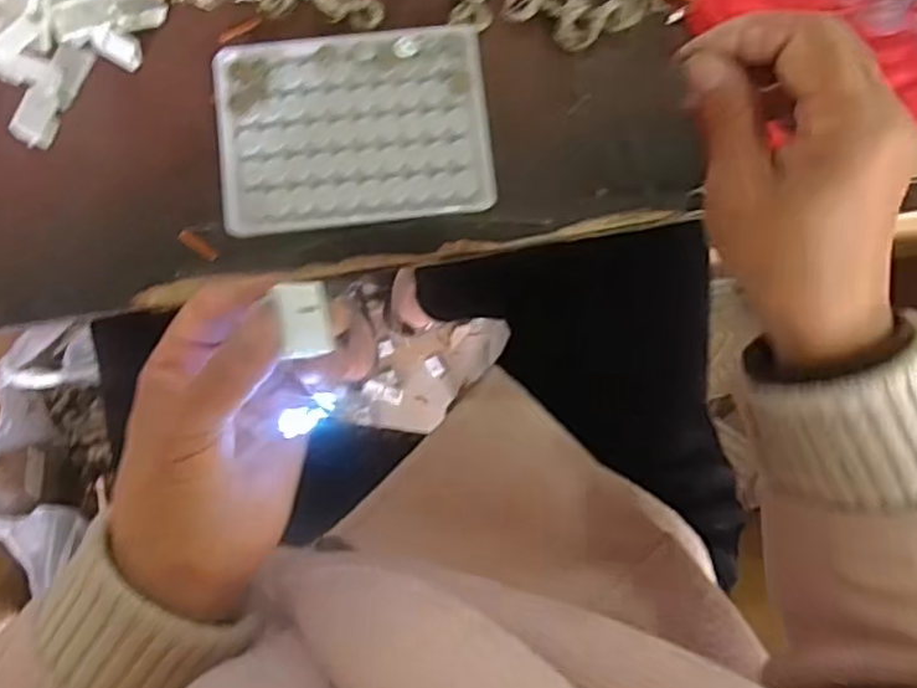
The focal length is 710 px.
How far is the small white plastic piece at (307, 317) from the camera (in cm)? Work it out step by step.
Edges: (296, 282), (311, 360)
Real size ≈ 2.9 cm
Apparent size = √((311 - 296)² + (360 - 282)²) = 79 px
Distance = focal length × real size / apparent size = 710 × 2.9 / 79 = 26.1 cm
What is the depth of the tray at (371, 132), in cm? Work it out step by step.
Edges: (218, 144), (486, 116)
Real size ≈ 13.5 cm
Apparent size = √((486 - 218)² + (144 - 116)²) = 269 px
Distance = focal length × real size / apparent size = 710 × 13.5 / 269 = 35.6 cm
